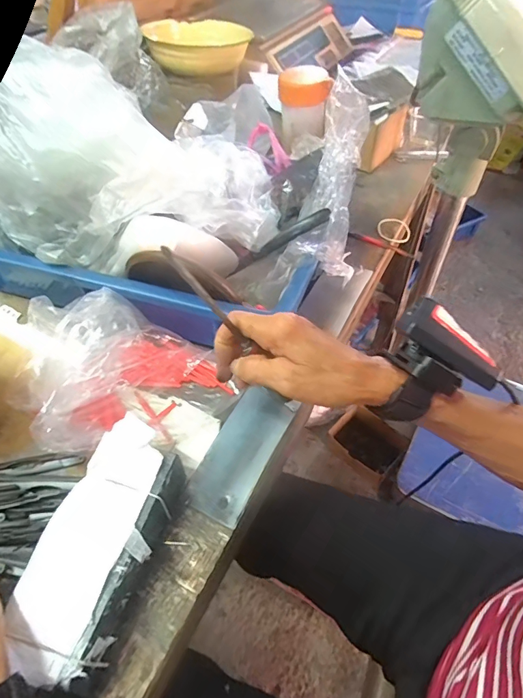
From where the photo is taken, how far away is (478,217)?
1600mm

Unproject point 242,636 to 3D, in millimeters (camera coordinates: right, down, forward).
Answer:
(-37, 544, 814)

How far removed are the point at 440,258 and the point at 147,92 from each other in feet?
1.741

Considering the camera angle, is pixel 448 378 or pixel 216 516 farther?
pixel 216 516

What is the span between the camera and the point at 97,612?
0.262 m

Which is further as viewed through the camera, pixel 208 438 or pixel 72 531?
pixel 208 438

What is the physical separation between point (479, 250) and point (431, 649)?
1.481 m

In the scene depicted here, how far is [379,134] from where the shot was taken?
2.088ft

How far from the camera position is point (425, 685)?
343mm

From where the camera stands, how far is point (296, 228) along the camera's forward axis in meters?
0.451

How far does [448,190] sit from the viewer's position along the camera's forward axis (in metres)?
0.597

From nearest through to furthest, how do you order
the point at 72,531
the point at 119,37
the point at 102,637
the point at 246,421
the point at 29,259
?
the point at 102,637, the point at 72,531, the point at 246,421, the point at 29,259, the point at 119,37

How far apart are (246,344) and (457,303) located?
4.056 feet

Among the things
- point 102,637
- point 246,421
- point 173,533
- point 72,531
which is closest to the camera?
point 102,637

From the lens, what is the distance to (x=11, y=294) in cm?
51.8

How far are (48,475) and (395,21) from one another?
134.8 centimetres

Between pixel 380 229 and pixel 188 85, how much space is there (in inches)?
17.82

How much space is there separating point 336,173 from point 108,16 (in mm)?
503

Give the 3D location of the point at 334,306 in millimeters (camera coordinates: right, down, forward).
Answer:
(82, -48, 479)

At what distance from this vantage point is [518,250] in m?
1.523

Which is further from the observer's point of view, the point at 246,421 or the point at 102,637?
the point at 246,421

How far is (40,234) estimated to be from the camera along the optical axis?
42.1 centimetres

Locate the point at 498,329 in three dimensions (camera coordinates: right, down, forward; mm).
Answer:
(704, -58, 1274)
